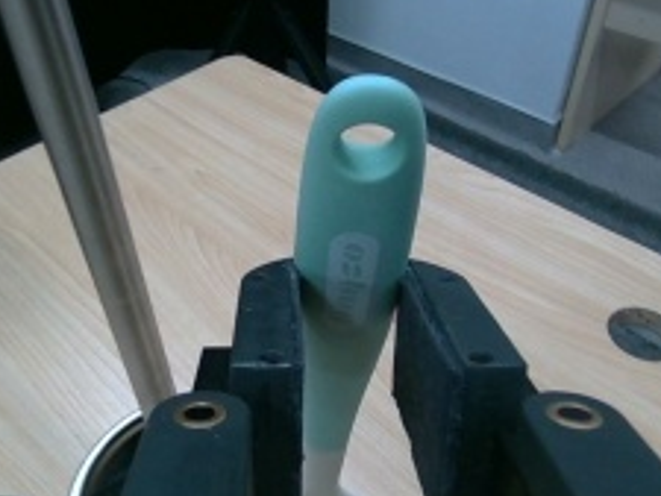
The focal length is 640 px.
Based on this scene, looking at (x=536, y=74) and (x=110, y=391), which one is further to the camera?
(x=536, y=74)

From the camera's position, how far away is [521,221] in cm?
54.8

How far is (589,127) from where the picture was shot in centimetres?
176.2

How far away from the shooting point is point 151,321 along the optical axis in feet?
0.835

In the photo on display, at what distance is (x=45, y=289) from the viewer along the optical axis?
0.494 m

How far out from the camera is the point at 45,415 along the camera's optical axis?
41.1 centimetres

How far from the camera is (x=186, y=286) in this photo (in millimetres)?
495

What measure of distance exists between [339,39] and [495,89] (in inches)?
21.55

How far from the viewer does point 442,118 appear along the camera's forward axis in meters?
1.807

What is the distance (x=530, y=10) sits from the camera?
60.32 inches

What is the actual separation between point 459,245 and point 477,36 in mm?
1283

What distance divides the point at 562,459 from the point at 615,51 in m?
1.761

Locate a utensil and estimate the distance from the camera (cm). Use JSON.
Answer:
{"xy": [354, 230], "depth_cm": 9.6}

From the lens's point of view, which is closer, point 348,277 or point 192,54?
point 348,277

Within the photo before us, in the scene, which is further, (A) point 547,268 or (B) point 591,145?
(B) point 591,145

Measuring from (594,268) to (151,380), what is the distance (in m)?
0.369

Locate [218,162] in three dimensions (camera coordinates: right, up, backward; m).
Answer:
(-0.108, 0.081, -0.611)

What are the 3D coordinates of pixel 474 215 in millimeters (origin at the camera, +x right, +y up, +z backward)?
(122, 27, -555)
